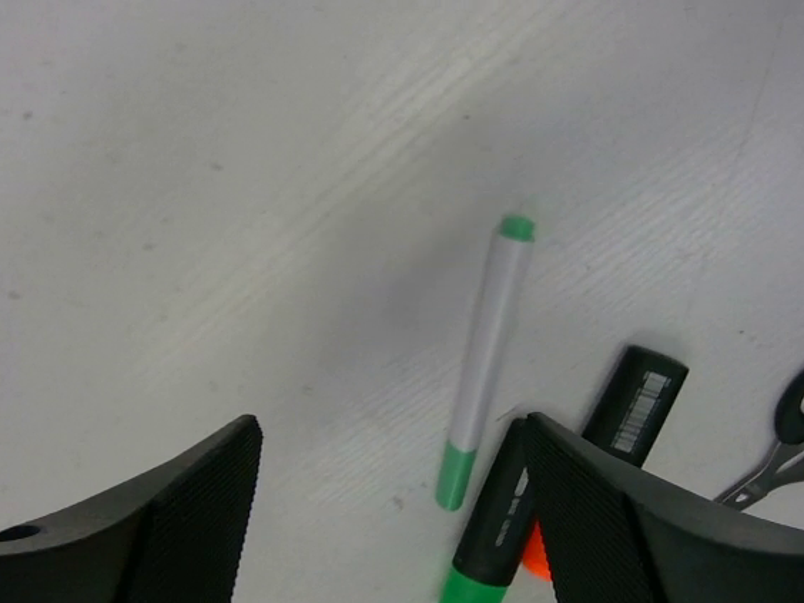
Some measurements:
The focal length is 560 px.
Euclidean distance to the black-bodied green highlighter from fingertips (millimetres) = 114
